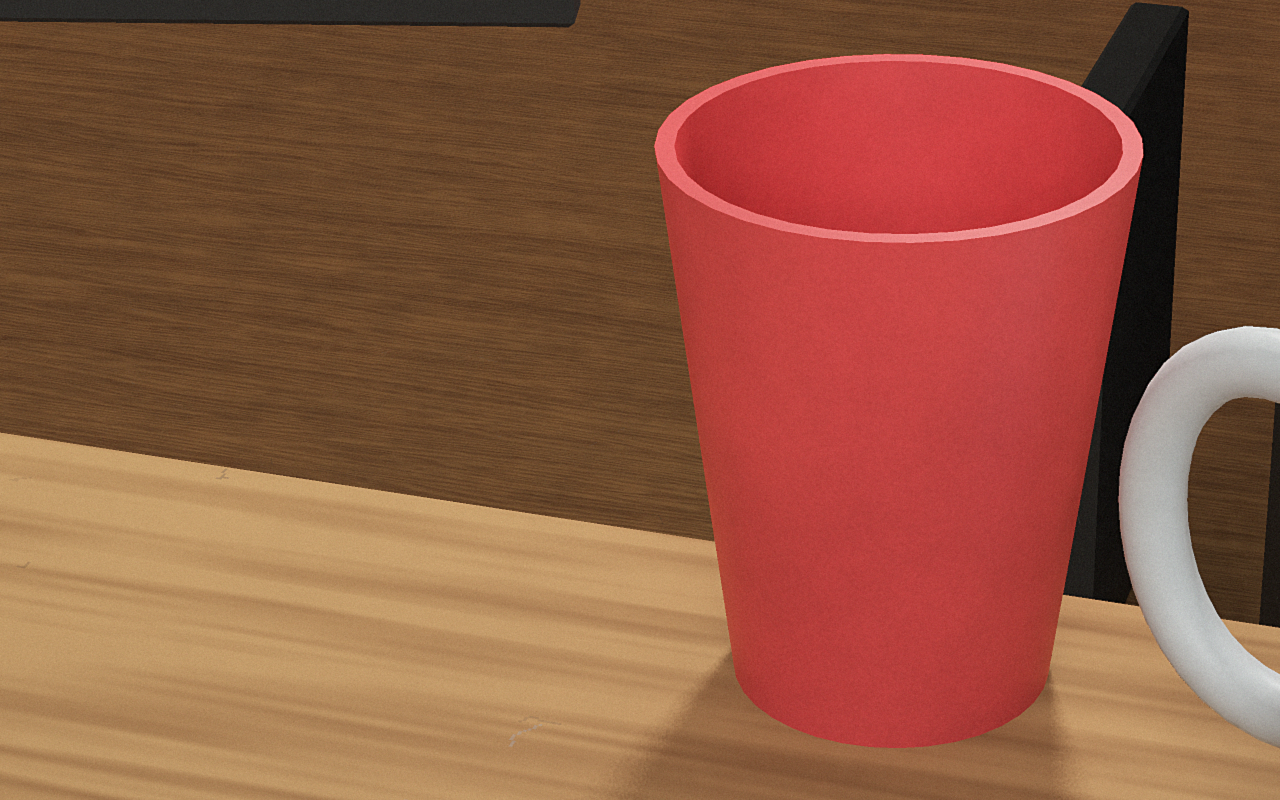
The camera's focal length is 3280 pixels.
I need to know: is point x=297, y=468 nearer the camera than the cup located at x=896, y=374 is? Reply YES or NO.
Answer: NO
What's the depth of point x=832, y=99 in this frame? In inches, please. A rough figure will do. Digits only.
Answer: 21
Tell me how far it is between the cup located at x=896, y=374 and point x=794, y=254. In inches, please. A rough figure will do. Digits only.
Answer: 1
What distance is point x=893, y=255 from the camera at? In inches, please. A rough figure will do. Digits only.
Answer: 18
distance point x=990, y=124 and point x=297, y=468
In inches, please. A rough figure will do. Digits only.
Answer: 74
